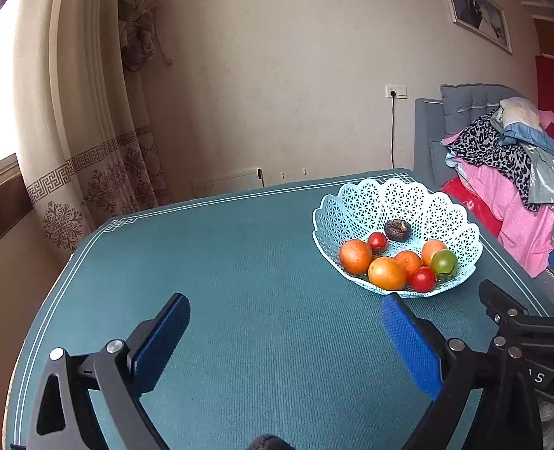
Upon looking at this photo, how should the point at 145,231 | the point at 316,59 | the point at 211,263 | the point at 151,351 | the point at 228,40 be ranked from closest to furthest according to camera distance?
the point at 151,351 < the point at 211,263 < the point at 145,231 < the point at 228,40 < the point at 316,59

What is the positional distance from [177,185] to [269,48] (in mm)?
1002

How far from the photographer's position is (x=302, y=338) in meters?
0.218

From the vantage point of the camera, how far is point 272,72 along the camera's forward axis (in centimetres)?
117.2

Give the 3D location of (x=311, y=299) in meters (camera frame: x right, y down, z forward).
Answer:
(0.039, 0.084, 0.260)

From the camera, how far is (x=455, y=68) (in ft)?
3.806

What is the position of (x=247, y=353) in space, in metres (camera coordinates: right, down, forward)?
(-0.029, 0.126, 0.210)

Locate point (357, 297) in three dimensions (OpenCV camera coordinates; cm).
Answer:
(9.1, 8.2, 25.2)

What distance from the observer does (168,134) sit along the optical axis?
1.247m

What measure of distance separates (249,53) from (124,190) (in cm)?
98.1

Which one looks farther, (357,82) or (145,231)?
(357,82)

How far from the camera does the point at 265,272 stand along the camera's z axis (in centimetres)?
30.5

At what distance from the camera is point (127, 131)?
840 millimetres

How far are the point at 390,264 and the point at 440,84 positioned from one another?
187.4 cm

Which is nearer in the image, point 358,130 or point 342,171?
point 358,130

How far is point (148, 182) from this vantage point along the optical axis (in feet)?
3.262

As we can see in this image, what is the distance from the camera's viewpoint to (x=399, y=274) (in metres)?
0.214

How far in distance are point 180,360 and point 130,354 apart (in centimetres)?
17.6

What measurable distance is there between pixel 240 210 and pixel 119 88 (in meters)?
0.874

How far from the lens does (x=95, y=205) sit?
60.5 centimetres

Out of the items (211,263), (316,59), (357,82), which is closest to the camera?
(211,263)

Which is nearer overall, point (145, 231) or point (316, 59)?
point (145, 231)

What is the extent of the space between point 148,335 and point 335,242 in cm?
26.3
